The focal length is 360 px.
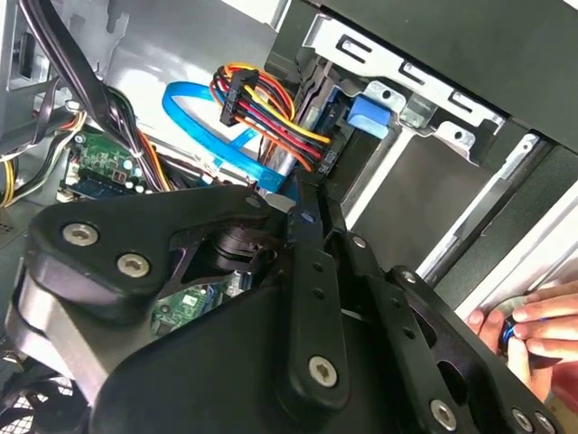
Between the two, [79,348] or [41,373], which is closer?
[79,348]

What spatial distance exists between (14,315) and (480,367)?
10.8cm

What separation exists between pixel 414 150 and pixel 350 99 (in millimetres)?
135

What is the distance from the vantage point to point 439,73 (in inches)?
4.98

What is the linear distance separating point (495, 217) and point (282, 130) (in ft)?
0.317

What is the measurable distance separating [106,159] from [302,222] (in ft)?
0.823

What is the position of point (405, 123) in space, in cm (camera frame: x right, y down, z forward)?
(4.9, -3.8, 14.8)

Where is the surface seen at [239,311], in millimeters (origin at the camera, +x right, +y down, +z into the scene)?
(-10, 20, 76)

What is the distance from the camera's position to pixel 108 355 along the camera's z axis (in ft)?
0.202

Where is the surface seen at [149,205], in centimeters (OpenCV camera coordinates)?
(-3.3, -0.2, 8.6)

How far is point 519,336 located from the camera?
0.362 m

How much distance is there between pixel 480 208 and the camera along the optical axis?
0.505 feet

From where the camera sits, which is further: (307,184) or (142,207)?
(307,184)

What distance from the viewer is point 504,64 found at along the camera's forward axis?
0.122 metres

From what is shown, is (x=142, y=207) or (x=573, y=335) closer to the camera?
(x=142, y=207)

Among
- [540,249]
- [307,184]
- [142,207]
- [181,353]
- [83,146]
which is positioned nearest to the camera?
[181,353]

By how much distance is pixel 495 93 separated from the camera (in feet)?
0.415

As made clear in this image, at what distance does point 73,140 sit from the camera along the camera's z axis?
292 mm

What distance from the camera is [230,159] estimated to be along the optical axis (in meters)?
0.155

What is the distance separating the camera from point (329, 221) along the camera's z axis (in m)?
0.135

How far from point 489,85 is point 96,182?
0.961 ft

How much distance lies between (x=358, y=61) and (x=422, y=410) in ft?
0.357

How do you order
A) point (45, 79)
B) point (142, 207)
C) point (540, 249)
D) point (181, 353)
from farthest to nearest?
point (540, 249)
point (45, 79)
point (142, 207)
point (181, 353)
